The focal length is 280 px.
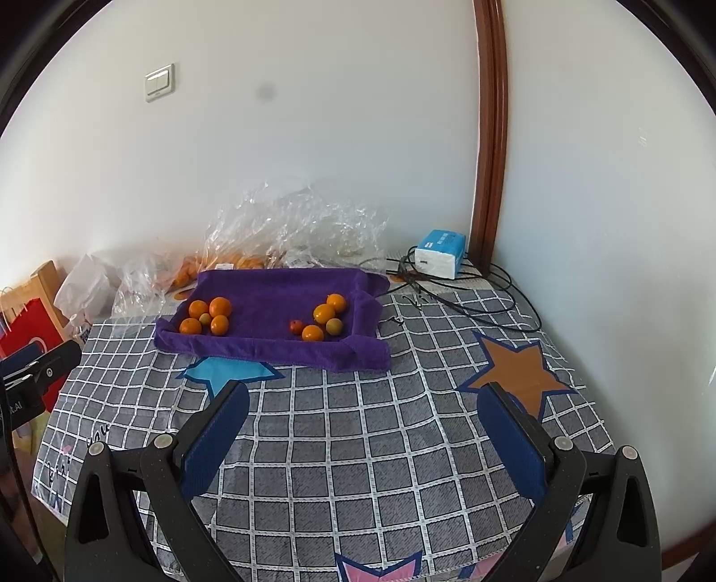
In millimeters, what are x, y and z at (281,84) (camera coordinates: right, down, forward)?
(-181, -488, 444)

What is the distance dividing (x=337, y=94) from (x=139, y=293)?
24.49 inches

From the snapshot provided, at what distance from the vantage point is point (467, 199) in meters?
0.652

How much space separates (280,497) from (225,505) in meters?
0.063

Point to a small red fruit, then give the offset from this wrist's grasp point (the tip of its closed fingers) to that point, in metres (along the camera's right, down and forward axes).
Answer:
[296, 327], offset (-0.105, -0.002, 0.288)

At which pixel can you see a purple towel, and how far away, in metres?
[273, 305], 0.489 metres

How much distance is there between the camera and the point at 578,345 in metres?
0.385

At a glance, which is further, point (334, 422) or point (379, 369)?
point (379, 369)

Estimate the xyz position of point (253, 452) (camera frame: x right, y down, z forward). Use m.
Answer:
(-0.124, 0.166, 0.263)

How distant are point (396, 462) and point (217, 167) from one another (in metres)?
0.678

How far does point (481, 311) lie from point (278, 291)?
386 millimetres

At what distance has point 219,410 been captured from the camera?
81mm

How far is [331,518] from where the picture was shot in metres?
0.208

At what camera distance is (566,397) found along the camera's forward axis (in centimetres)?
30.2

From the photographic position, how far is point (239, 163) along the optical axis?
0.534 metres

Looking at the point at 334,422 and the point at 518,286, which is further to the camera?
the point at 518,286

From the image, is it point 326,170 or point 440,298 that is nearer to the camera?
point 440,298

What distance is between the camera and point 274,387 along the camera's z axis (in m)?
0.345

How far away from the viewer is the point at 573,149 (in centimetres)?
31.8
